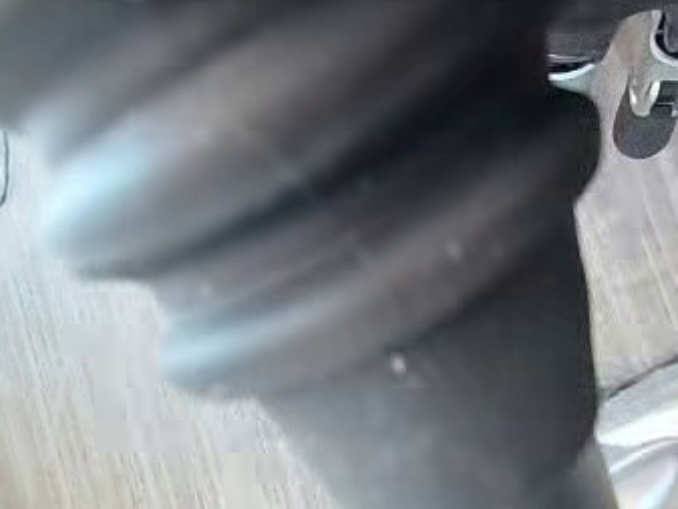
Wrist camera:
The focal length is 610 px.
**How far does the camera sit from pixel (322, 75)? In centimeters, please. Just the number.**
6.7

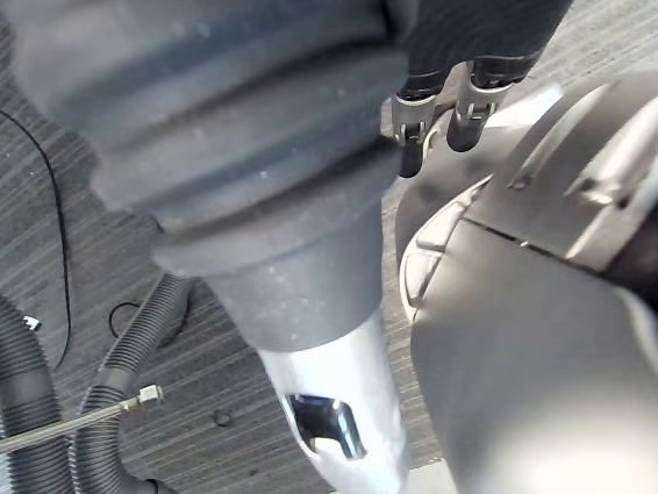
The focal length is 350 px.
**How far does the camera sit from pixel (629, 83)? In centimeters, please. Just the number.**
10.9

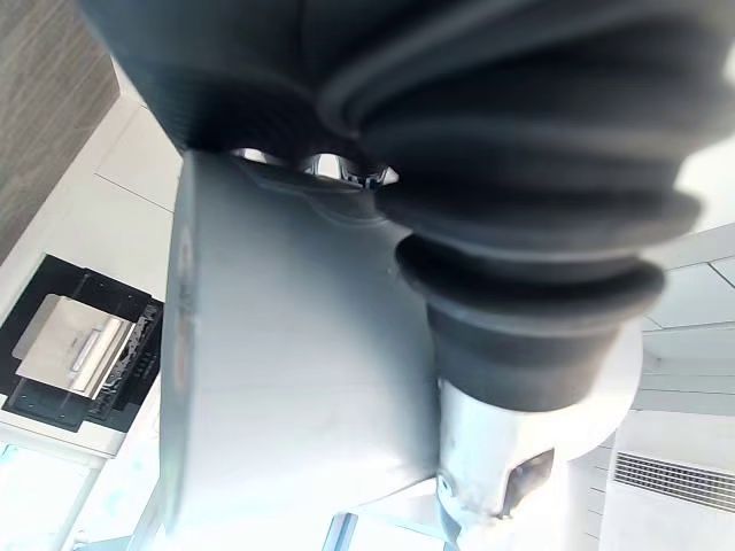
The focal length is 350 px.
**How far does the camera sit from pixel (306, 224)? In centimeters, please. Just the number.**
7.7

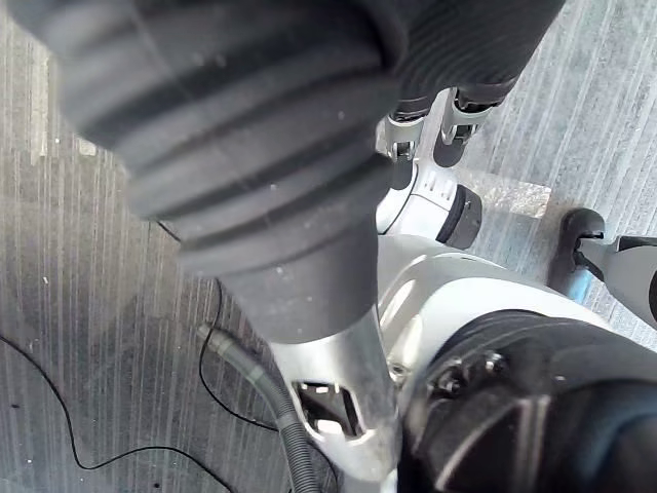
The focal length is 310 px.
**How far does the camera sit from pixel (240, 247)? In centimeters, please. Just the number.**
4.3

